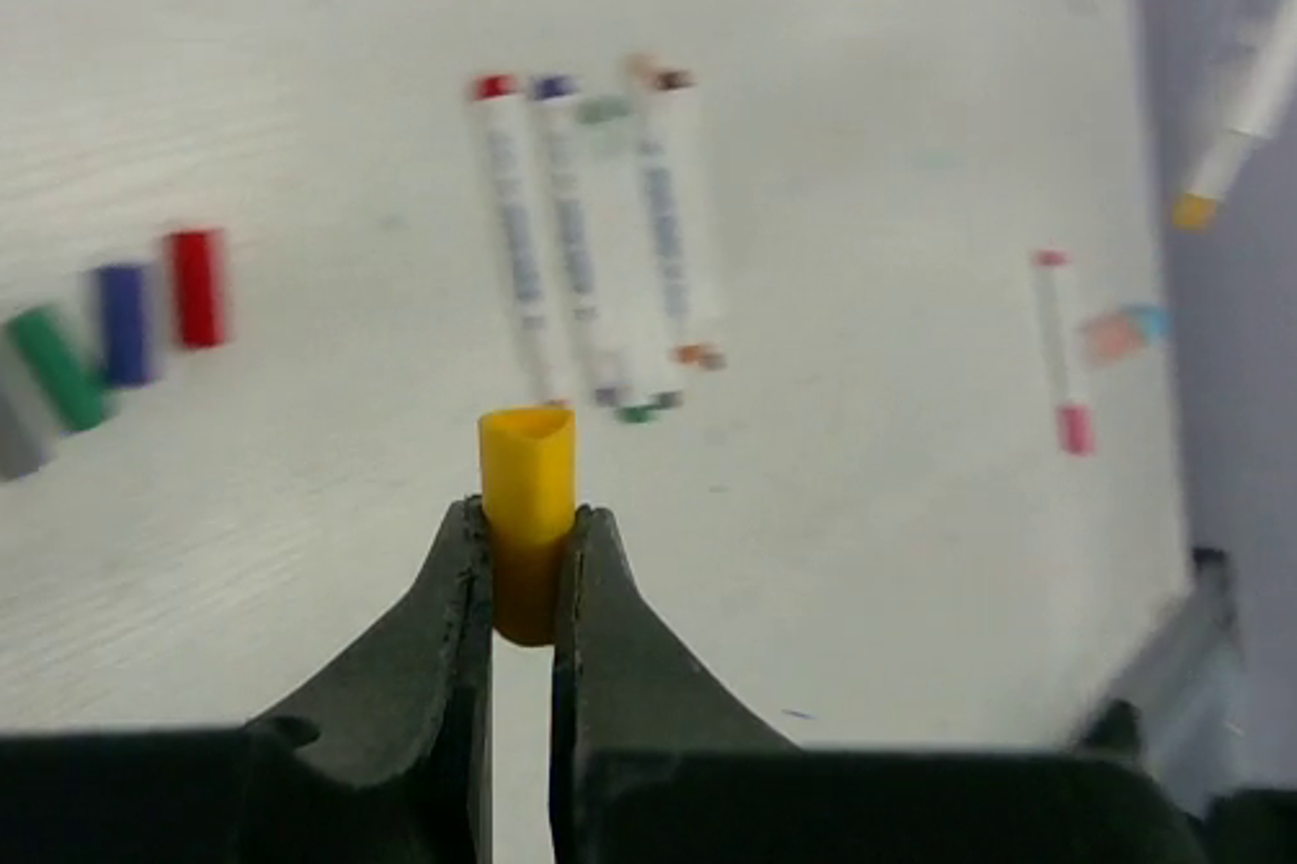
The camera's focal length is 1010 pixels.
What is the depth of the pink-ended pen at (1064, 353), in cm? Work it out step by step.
Real size ≈ 12.4 cm
Edges: (1052, 252), (1077, 454)
Size in the image = √((1077 − 1052)² + (454 − 252)²) = 204 px
Depth = focal length × real size / size in the image = 1010 × 12.4 / 204 = 61.4 cm
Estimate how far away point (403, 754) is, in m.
0.070
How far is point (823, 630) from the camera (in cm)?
43.9
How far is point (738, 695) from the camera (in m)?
0.396
